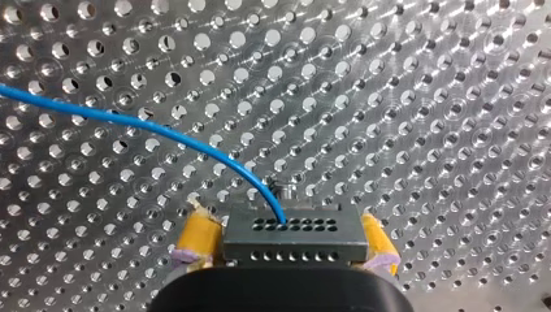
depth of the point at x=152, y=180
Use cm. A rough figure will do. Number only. 26
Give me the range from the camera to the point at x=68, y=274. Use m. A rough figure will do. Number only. 0.29
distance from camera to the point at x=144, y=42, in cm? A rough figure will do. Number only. 22
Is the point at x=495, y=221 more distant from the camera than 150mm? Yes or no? yes
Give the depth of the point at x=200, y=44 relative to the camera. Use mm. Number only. 224
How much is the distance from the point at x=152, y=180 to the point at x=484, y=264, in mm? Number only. 252
